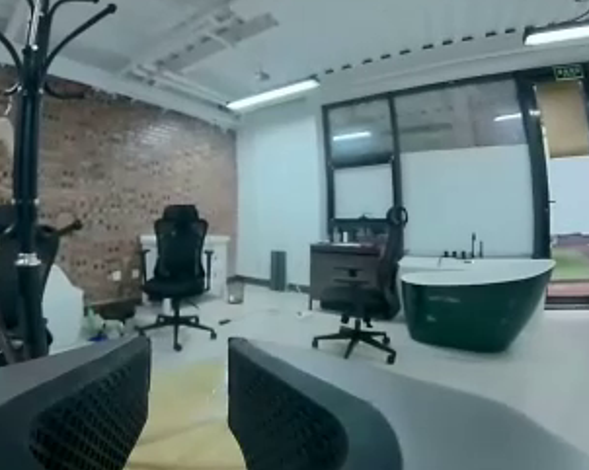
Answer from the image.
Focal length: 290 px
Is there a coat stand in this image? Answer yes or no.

yes

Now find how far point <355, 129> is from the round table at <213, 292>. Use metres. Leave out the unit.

can't see any round table

